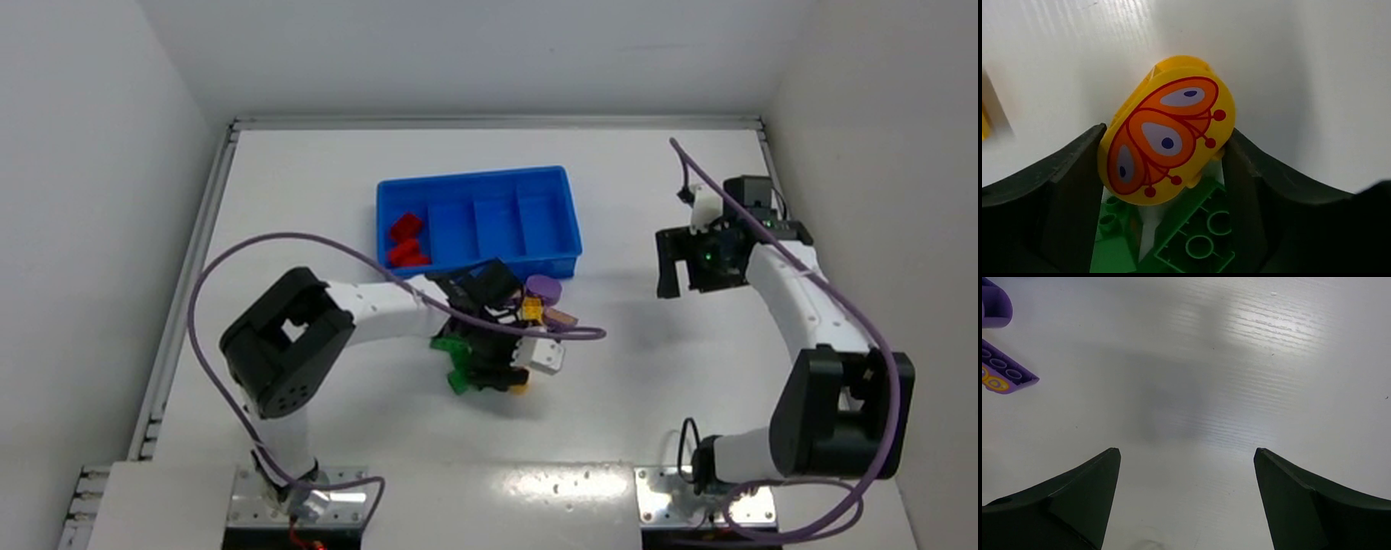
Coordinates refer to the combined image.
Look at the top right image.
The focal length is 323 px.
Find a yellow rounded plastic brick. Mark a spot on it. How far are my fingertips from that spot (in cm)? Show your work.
Where the fingertips would meet: at (1164, 134), depth ≈ 14.9 cm
Yellow rounded plastic brick: at (1169, 126), depth ≈ 12.3 cm
Forward = object depth - fingertip depth = 12.3 - 14.9 = -2.6 cm
Right of the fingertips ≈ 0.3 cm
Down from the fingertips ≈ -0.7 cm
Straight-line distance = √(forward² + right² + down²) = √((-2.6)² + 0.3² + (-0.7)²) = 2.7 cm
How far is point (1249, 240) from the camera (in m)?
0.094
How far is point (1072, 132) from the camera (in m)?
0.157
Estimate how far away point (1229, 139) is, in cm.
12.8
